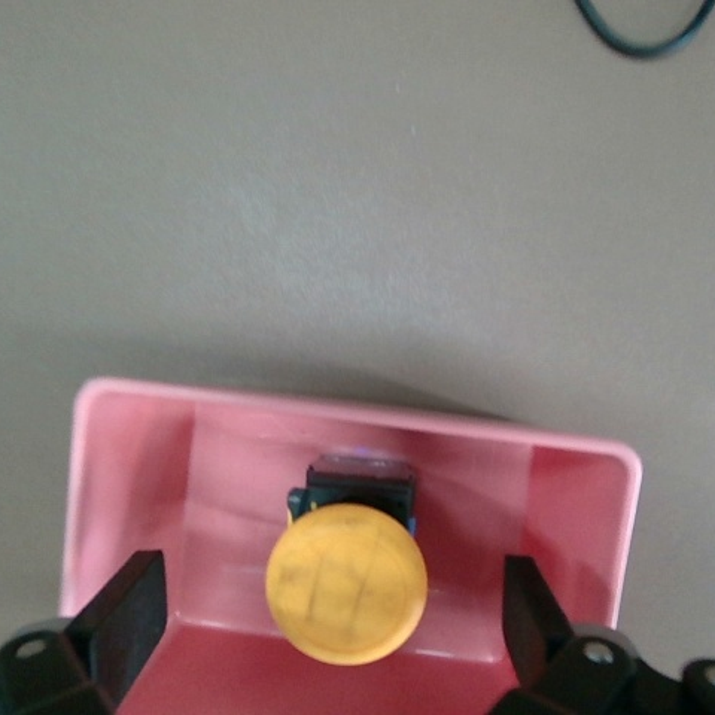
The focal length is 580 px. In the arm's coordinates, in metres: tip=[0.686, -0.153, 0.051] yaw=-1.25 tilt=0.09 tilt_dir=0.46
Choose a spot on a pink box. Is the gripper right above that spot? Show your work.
Pink box: at (121, 447)
Going straight down, the gripper lands at: (339, 569)
Gap right in the image ≈ -0.062 m
Gap up in the image ≈ 0.036 m
Image right, in the arm's axes = (cos(yaw), sin(yaw)) = (cos(-1.25), sin(-1.25)) = (0.315, -0.949)
Image up, in the arm's axes = (-sin(yaw), cos(yaw)) = (0.949, 0.315)
Move = gap right × image right + gap up × image up = -0.062 × (0.315, -0.949) + 0.036 × (0.949, 0.315) = (0.015, 0.070) m
Target = tip + move = (0.686, -0.153) + (0.015, 0.070) = (0.701, -0.083) m
Distance to move = √(0.015² + 0.070²) = 0.072 m
Lined up (within 0.02 m)? 0.072 ≥ 0.02, so no
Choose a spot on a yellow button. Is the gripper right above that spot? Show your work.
Yellow button: at (344, 581)
Going straight down, the gripper lands at: (339, 569)
Gap right in the image ≈ 0.004 m
Gap up in the image ≈ 0.008 m (measured parallel to the ground, though from here the point appears below the landing spot)
Image right, in the arm's axes = (cos(yaw), sin(yaw)) = (cos(-1.25), sin(-1.25)) = (0.315, -0.949)
Image up, in the arm's axes = (-sin(yaw), cos(yaw)) = (0.949, 0.315)
Move = gap right × image right + gap up × image up = 0.004 × (0.315, -0.949) + 0.008 × (0.949, 0.315) = (0.009, -0.001) m
Target = tip + move = (0.686, -0.153) + (0.009, -0.001) = (0.695, -0.154) m
Distance to move = √(0.009² + (-0.001)²) = 0.009 m
Lined up (within 0.02 m)? 0.009 < 0.02, so yes
